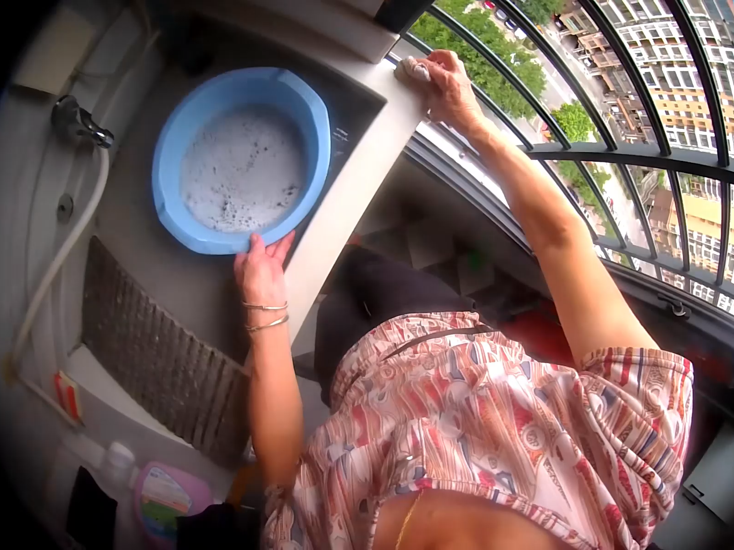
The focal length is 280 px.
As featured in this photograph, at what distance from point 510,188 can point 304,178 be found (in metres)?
0.305

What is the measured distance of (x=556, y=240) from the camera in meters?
0.264

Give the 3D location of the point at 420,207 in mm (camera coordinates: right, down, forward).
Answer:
(269, -344, 1401)

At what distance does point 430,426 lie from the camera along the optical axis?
0.586 feet

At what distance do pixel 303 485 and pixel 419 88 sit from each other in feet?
1.554

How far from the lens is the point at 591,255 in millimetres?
216

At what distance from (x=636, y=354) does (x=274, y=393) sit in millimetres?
360

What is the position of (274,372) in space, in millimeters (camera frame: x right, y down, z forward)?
(-115, 118, 320)

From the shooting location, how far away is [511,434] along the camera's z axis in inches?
5.34

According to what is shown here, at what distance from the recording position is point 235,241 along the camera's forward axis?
37.7 centimetres

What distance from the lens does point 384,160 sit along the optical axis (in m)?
0.367

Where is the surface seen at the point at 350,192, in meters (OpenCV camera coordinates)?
(-0.023, -0.110, 0.367)

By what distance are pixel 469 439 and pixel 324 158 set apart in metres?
0.372

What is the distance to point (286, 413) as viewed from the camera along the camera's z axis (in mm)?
309

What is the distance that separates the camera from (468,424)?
16.3cm

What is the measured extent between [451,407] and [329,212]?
280 mm

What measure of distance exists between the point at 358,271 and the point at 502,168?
48.2cm

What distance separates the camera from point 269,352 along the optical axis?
0.325 meters
